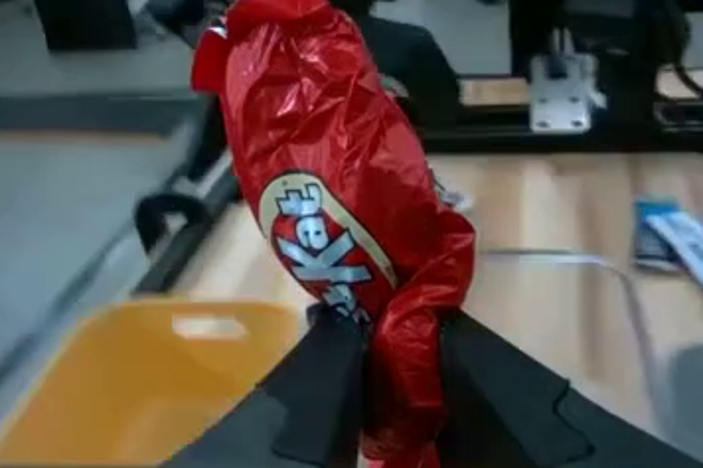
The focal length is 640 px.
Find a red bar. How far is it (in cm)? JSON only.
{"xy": [334, 216], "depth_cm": 9.8}
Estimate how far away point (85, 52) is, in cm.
434.8
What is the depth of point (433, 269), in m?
0.098
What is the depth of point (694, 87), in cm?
58.4
